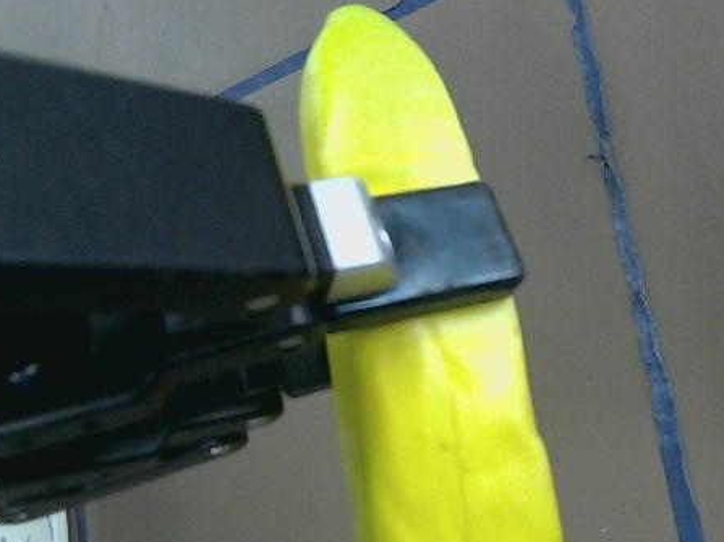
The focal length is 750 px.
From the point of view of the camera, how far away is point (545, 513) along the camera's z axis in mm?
122

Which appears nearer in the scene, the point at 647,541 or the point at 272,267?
the point at 272,267

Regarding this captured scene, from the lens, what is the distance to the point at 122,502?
1.618ft

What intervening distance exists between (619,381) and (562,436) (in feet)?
0.12

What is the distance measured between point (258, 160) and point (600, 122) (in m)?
0.25

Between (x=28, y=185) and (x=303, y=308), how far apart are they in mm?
45

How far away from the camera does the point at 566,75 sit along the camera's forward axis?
1.097ft

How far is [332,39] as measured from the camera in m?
0.15

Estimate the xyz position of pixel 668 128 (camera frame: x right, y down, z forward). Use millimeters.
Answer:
(127, -59, 306)

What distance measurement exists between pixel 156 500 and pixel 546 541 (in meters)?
0.40

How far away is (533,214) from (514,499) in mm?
233

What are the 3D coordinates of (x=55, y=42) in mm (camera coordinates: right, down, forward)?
(-231, -173, 578)

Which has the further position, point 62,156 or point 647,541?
point 647,541

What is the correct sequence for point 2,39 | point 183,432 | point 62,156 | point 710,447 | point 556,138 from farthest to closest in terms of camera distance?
point 2,39 > point 556,138 > point 710,447 > point 183,432 > point 62,156

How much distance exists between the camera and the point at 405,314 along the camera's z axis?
0.404 feet

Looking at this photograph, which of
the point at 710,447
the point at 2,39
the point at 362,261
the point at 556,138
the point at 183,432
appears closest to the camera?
the point at 362,261

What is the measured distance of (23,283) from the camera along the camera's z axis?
0.265 feet

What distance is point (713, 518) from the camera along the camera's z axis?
28.5cm

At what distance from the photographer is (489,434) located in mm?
123

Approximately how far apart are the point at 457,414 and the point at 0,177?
0.08 metres

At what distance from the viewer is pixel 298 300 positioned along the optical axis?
4.22 inches

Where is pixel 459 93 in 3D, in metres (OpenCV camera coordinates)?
(0.048, -0.088, 0.367)

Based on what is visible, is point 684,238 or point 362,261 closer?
point 362,261
